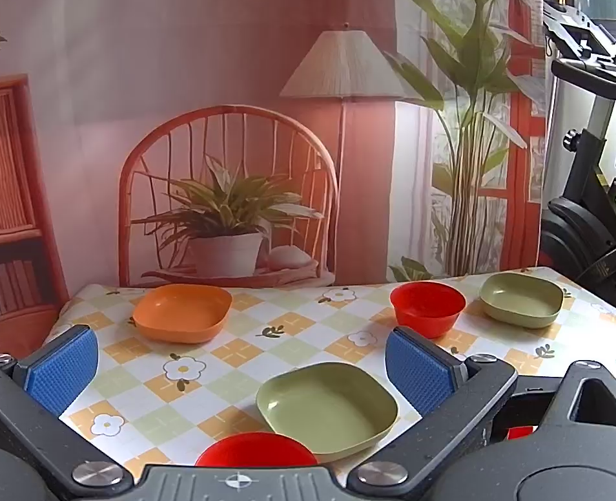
- Tell me how far into the scene the spot at pixel (198, 316) sits, measured from the camera. I need it in metres. Round it. Format: JSON
- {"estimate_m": 0.71}
- Range to the spot at pixel (229, 216)? I need it in metres. Round it. Format: JSON
- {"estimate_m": 0.83}
- Is the spot at pixel (610, 284) in excess of 0.4 meters from the lens? Format: JSON
- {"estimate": true}
- How far does the camera sit from the spot at pixel (154, 77)? I need it in metres. Round it. Format: JSON
- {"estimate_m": 0.67}
- Which would the camera see as farther away: the spot at pixel (333, 123) or the spot at pixel (151, 357)? Format: JSON
- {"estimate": "spot at pixel (333, 123)"}
- From the camera, how far is the spot at pixel (358, 13)? I need it in metres. Round it. Format: JSON
- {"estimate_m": 0.73}
